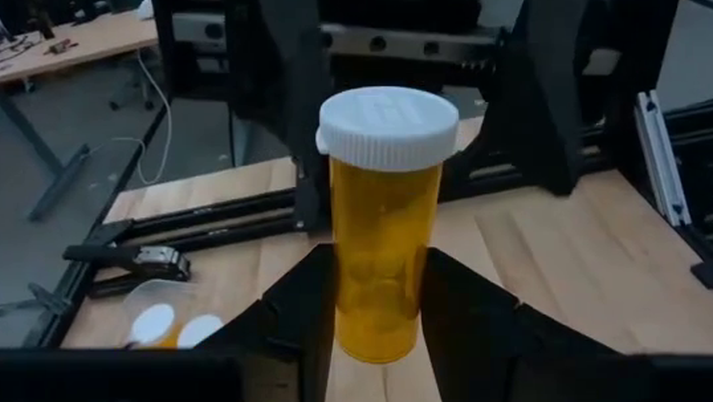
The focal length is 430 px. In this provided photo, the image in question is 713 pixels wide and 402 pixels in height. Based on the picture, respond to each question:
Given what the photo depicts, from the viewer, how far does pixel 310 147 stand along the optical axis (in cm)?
10.8

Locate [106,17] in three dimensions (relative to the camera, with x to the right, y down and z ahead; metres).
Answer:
(-1.505, -1.101, 2.506)

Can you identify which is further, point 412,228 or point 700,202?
point 700,202

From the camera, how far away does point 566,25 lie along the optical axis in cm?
13.7

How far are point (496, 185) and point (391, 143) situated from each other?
0.525 metres

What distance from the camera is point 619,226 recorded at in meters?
0.489

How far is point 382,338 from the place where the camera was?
4.06 inches

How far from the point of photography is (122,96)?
3.500m

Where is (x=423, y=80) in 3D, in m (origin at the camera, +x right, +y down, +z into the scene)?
(0.027, -0.050, 0.177)

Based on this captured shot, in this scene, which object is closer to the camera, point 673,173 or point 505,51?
point 505,51

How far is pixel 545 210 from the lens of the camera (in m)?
0.530

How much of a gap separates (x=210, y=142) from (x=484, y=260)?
2433 mm

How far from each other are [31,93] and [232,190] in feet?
15.245

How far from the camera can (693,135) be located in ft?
1.778

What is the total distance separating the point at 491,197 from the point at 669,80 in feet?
7.377

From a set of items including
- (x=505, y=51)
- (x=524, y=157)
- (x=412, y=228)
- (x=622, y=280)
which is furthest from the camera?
(x=622, y=280)

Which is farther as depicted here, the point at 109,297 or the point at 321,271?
the point at 109,297

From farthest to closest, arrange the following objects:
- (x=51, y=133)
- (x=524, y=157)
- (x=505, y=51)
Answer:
(x=51, y=133), (x=505, y=51), (x=524, y=157)

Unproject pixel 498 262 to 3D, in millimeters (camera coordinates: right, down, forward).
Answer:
(159, 68, 484)

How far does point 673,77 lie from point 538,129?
2680 millimetres

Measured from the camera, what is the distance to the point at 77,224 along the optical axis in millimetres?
2247

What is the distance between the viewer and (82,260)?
20.61 inches

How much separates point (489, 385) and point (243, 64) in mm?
126
